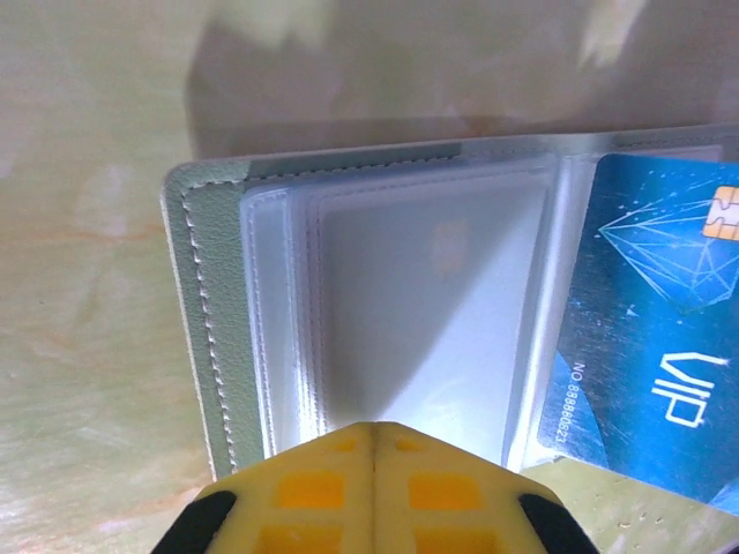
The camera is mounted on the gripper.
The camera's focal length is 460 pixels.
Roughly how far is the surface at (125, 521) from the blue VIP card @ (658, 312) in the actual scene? 123 mm
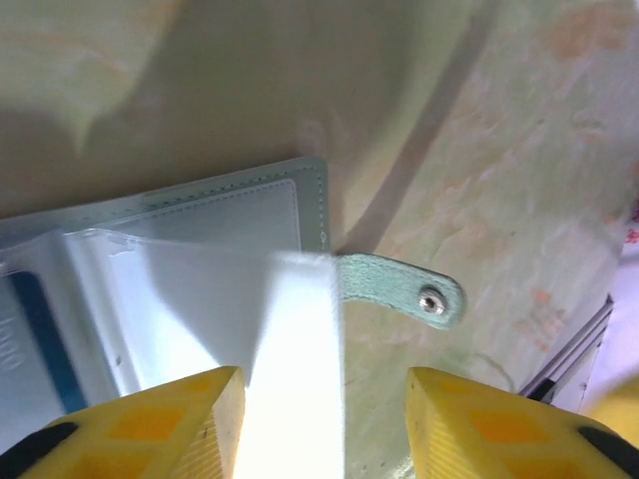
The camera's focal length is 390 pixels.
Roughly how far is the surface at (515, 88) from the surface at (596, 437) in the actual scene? 191 mm
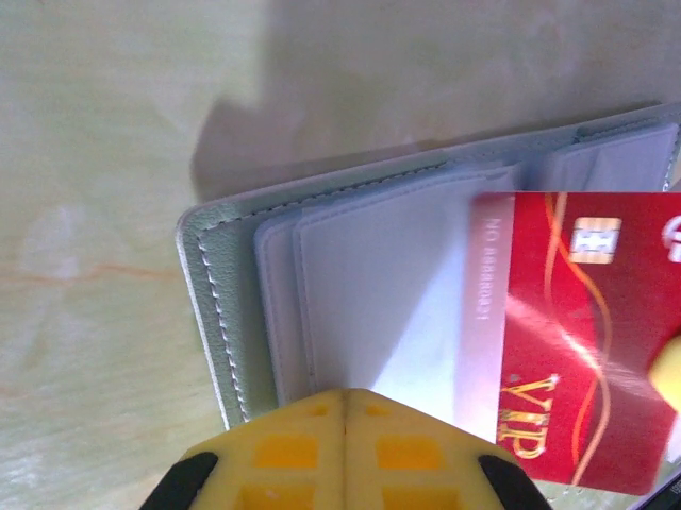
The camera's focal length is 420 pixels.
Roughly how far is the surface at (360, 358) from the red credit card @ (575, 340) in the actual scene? 55 mm
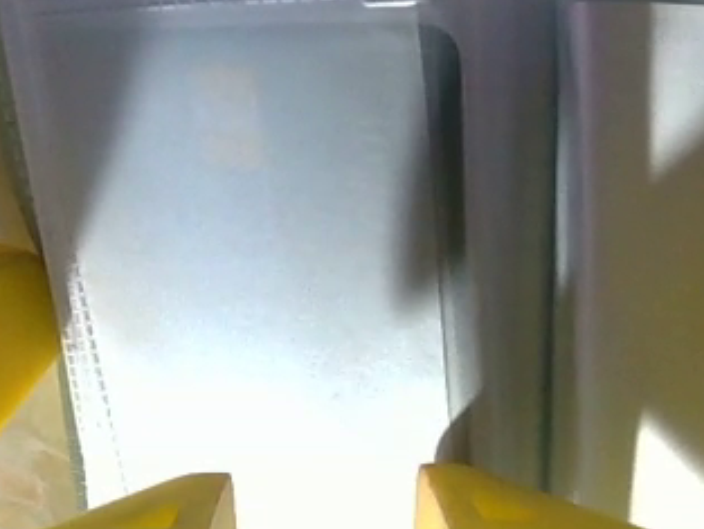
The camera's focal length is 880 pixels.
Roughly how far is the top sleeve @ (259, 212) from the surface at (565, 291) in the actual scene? 38 mm
